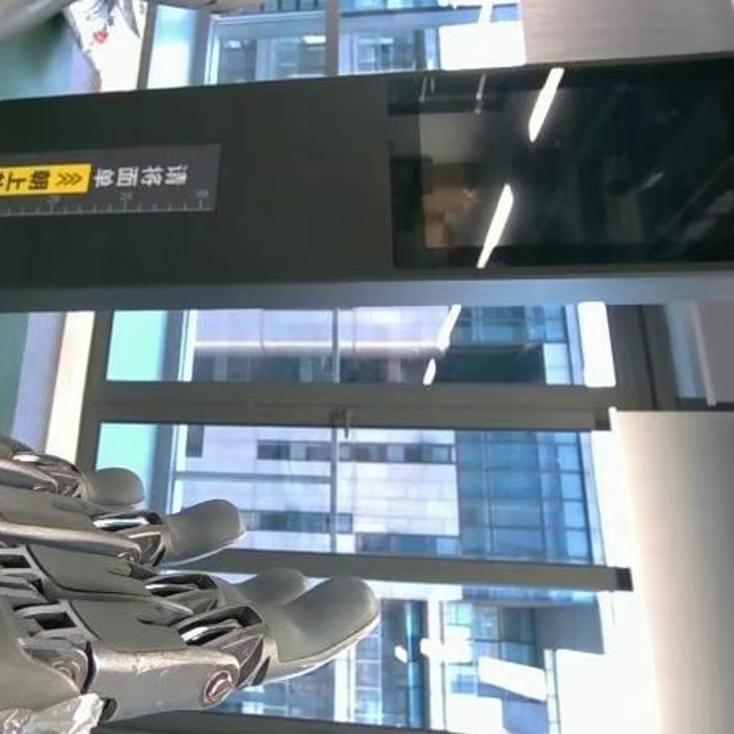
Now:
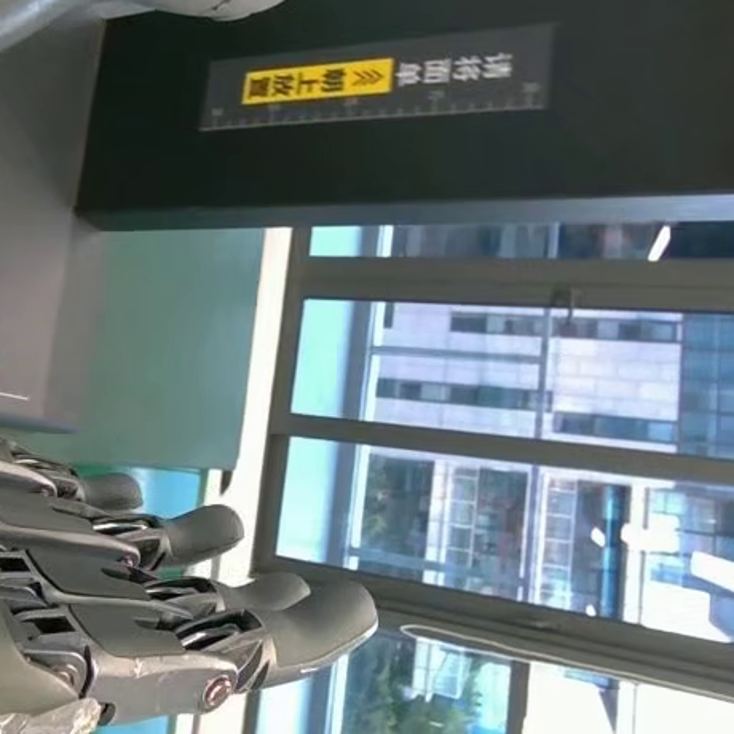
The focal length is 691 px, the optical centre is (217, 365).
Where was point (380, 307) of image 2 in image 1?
[182, 433]
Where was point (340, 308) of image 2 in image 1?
[144, 436]
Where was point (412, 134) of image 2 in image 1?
[105, 228]
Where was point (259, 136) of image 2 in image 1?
out of view
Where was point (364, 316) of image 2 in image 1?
[167, 443]
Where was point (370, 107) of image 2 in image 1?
[70, 204]
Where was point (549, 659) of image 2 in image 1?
out of view
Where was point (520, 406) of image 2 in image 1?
[325, 528]
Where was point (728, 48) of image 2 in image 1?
[348, 168]
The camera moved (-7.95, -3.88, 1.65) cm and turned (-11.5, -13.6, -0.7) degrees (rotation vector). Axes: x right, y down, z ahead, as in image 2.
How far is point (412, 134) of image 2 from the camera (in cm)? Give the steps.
Same point in image 1: (105, 228)
Lens distortion: small
With the camera's turn undone = (105, 228) rotated by (11.5, 13.6, 0.7) degrees = (271, 77)
Parallax in x = 271 - 412 = -141 px
Pixels from centre = 271 - 217 = 54 px
Depth = (focal length · move right - pixels from centre · move ahead) / parallax = (691 · (-7.95) - 54 · 1.65) / (-141) = (-5493.45 - 89.1) / (-141) = -5582.55 / (-141) = 39.6 cm
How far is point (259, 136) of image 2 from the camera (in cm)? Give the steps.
Same point in image 1: out of view, so can't triangulate
Depth by eye ≈ 42.9 cm
